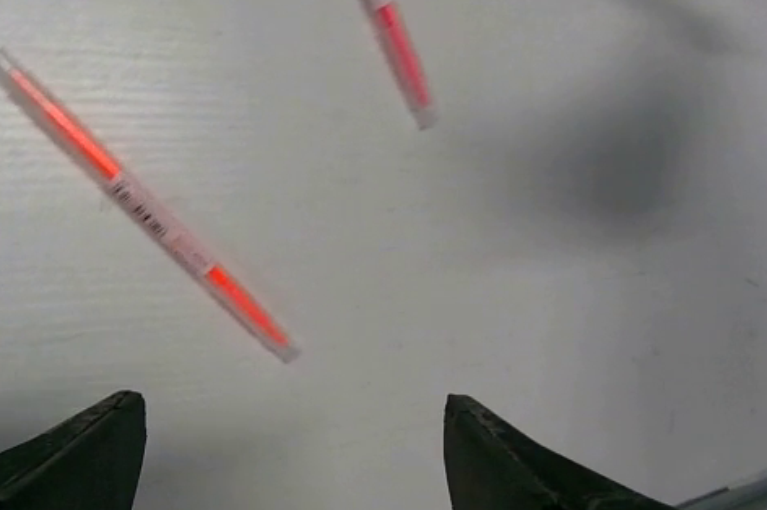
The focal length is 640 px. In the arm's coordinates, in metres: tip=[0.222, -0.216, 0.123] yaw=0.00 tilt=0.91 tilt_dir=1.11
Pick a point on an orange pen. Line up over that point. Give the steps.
Orange pen: pixel (25, 90)
Going straight down, the gripper lands at: (156, 353)
Gap right in the image ~ -0.043 m
Gap up in the image ~ 0.093 m
Image right, in the arm's axes = (cos(yaw), sin(yaw)) = (cos(0.00), sin(0.00)) = (1.000, 0.000)
Image up, in the arm's axes = (-sin(yaw), cos(yaw)) = (0.000, 1.000)
Move = gap right * image right + gap up * image up = -0.043 * (1.000, 0.000) + 0.093 * (0.000, 1.000) = (-0.043, 0.093) m
Target = tip + move = (0.222, -0.216) + (-0.043, 0.093) = (0.179, -0.123) m
Distance to move = sqrt((-0.043)**2 + 0.093**2) = 0.102 m
Lined up before moving (within 0.02 m)? 0.102 >= 0.02, so no
